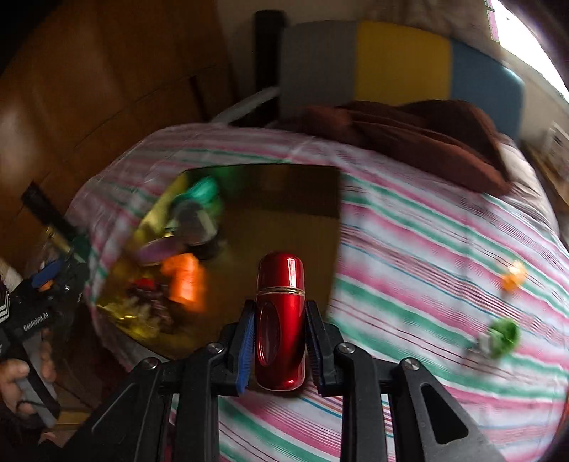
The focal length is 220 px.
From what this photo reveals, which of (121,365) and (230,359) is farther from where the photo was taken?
(121,365)

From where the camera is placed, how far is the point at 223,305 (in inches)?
9.53

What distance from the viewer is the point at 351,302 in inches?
8.68

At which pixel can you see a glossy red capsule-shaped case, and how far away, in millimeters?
[281, 316], 103 millimeters

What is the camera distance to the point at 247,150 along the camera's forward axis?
1.448 feet

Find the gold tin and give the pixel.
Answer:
(284,199)

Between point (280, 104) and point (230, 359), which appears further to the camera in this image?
point (280, 104)

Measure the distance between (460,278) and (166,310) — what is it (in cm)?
36.2

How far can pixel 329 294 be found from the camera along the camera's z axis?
230mm

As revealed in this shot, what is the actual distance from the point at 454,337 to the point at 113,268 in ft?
1.431

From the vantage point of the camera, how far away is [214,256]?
0.284m

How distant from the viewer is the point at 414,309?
206 millimetres

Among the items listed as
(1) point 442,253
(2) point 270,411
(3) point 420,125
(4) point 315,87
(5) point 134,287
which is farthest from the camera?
(4) point 315,87

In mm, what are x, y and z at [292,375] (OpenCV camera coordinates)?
(6, 62, 94)

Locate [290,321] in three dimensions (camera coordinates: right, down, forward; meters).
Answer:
(0.005, 0.036, 0.102)

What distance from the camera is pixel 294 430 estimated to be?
15.1 centimetres

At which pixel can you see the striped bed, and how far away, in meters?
[444, 249], 0.243 meters

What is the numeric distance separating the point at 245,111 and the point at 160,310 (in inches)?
31.87

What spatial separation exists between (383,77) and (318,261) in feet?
2.716

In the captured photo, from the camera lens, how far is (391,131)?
34.5cm
